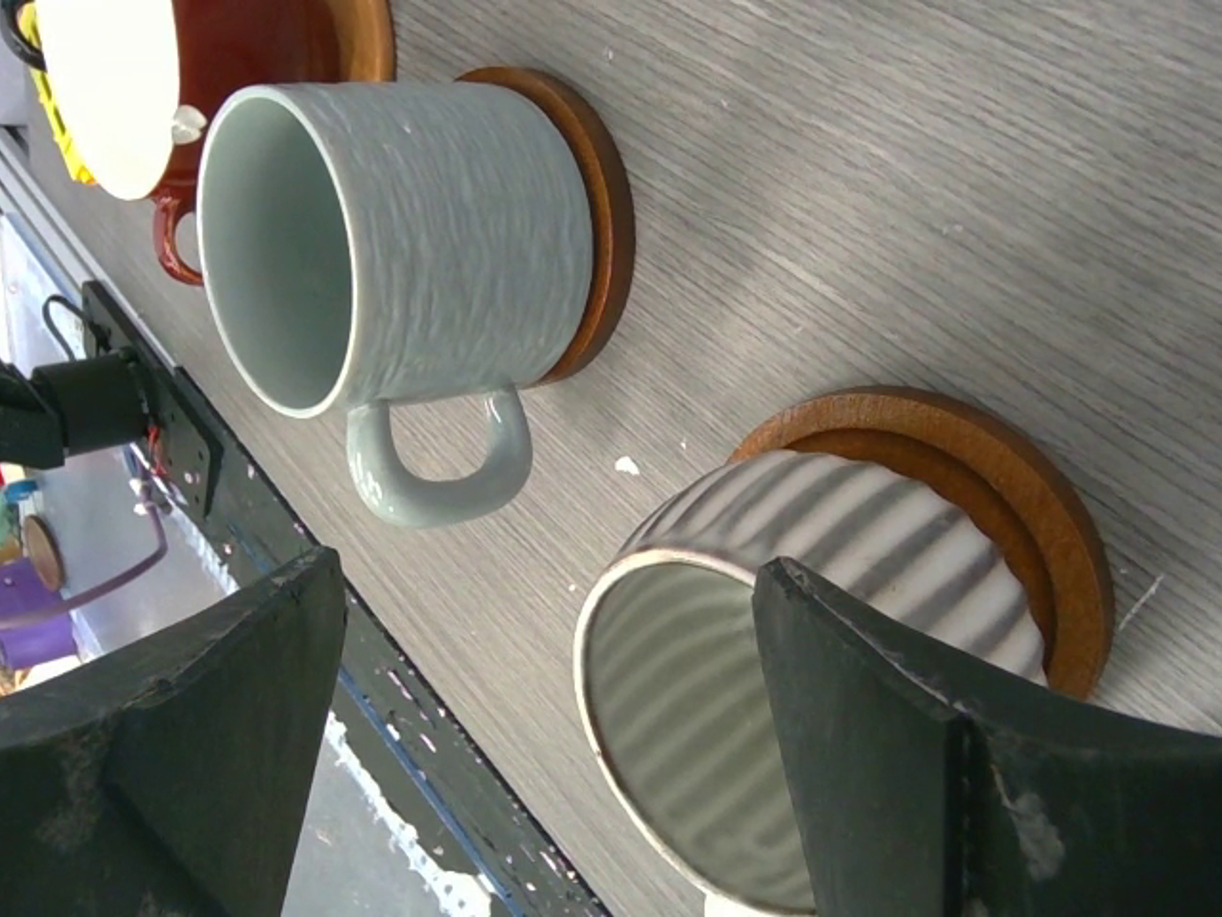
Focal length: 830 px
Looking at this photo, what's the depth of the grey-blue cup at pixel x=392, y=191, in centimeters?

20.8 centimeters

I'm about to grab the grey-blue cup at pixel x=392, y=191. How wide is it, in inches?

4.7 inches

